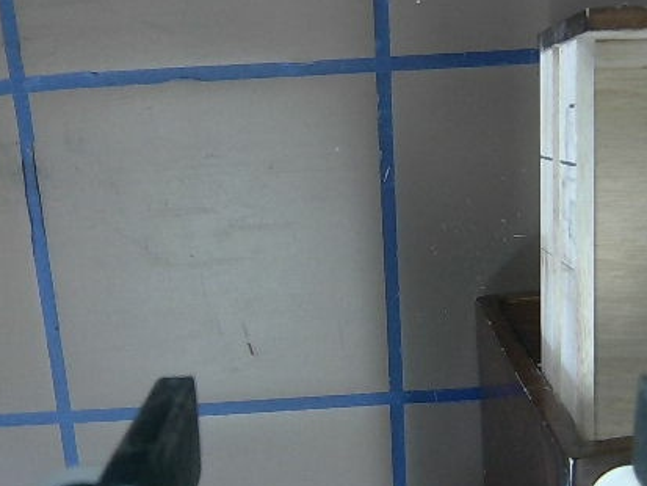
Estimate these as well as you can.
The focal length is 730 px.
[INFO] viewer distance to the spot at pixel (531, 417): 36 cm
[INFO] distant one of the spot at pixel (603, 471), the spot at pixel (342, 27): the spot at pixel (342, 27)
[INFO] distance camera to the spot at pixel (270, 91): 48 cm
[INFO] camera-to-spot at pixel (137, 47) distance: 47 cm
[INFO] estimated depth of the spot at pixel (35, 350): 52 cm
[INFO] the spot at pixel (603, 471) / the spot at pixel (342, 27) distance: 30 cm
[INFO] the spot at pixel (141, 74) distance from lens: 48 cm
[INFO] 3D dist the spot at pixel (270, 91) to the spot at pixel (35, 350): 24 cm
